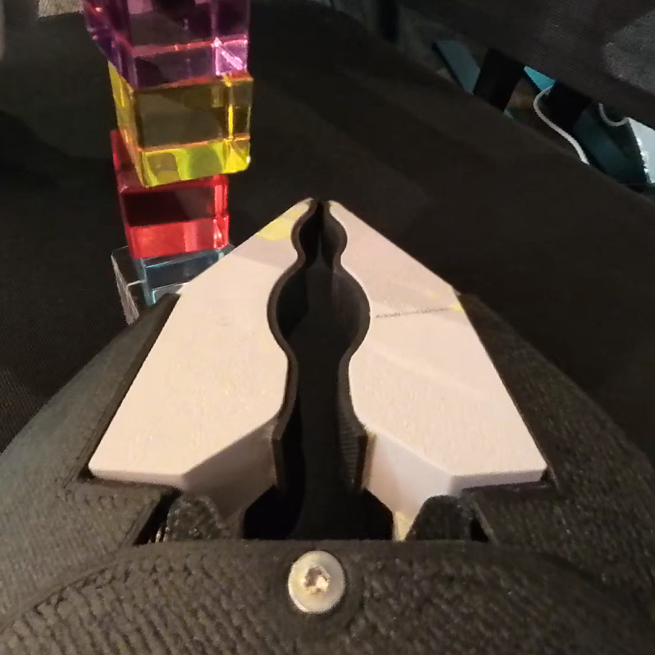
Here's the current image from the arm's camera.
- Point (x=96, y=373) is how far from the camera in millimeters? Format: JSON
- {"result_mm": 81}
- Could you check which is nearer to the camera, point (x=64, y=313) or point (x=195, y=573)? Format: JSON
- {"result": "point (x=195, y=573)"}
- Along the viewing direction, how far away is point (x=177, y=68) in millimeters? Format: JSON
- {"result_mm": 83}
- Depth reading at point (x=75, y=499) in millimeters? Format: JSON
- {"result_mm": 66}
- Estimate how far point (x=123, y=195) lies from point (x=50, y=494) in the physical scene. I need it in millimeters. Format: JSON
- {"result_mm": 70}
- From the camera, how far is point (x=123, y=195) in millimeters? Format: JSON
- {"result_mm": 110}
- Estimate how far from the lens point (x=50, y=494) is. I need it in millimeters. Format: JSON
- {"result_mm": 66}
